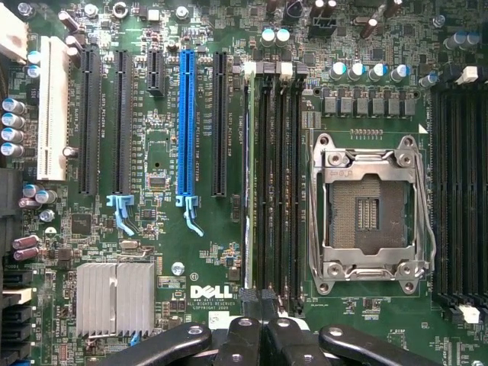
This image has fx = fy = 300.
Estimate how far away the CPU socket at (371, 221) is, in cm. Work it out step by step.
Real span ~ 8.3 cm
Endpoints: (371, 150), (372, 280)
Span in pixels = sqrt((372 - 371)**2 + (280 - 150)**2) = 130 px
Distance from the camera = focal length * real span / span in pixels = 300 * 8.3 / 130 = 19.2 cm
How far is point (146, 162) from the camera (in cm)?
19.1
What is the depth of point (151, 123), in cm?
19.2
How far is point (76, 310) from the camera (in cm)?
17.7
